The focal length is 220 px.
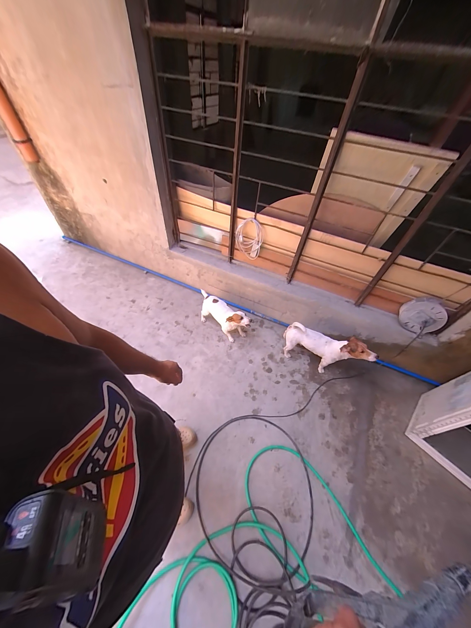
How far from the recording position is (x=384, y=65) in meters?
0.80

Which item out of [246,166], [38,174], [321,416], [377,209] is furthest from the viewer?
[38,174]

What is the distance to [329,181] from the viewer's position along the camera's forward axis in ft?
3.76

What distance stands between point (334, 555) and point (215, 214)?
207.4 cm

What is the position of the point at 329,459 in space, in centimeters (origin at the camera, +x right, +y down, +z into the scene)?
(55.6, 86.7, 129.0)

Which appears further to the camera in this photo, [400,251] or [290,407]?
[290,407]

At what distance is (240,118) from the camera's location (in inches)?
44.64

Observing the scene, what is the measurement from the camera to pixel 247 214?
4.930ft

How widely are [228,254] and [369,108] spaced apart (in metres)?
1.15

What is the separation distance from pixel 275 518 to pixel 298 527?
0.12 m

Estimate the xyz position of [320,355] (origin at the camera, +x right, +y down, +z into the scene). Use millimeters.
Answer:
(609, 292, 1545)

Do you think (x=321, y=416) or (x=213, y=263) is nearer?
(x=321, y=416)

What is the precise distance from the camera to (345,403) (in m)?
1.53

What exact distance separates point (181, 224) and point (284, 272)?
0.93 m

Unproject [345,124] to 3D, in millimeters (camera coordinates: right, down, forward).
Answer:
(478, -823, 942)

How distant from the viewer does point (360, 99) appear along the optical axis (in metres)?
0.90

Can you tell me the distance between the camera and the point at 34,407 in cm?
17.0

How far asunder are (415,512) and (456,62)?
6.613 ft

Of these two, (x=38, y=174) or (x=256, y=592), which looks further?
(x=38, y=174)

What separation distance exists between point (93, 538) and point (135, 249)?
2226mm

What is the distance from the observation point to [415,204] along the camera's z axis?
3.646ft

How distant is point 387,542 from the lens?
3.574 ft

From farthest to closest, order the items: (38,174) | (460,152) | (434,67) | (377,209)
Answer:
(38,174), (377,209), (460,152), (434,67)
